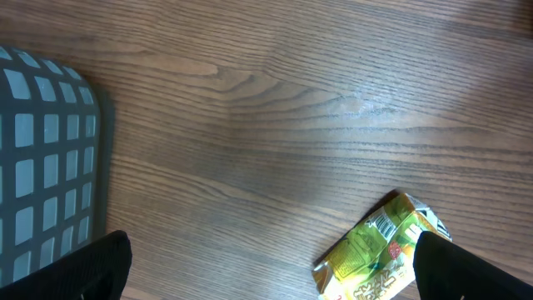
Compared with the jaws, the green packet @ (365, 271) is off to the right.
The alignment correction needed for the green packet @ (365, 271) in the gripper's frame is 9 centimetres to the right and 14 centimetres down.
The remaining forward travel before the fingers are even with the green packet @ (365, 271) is 11 centimetres.
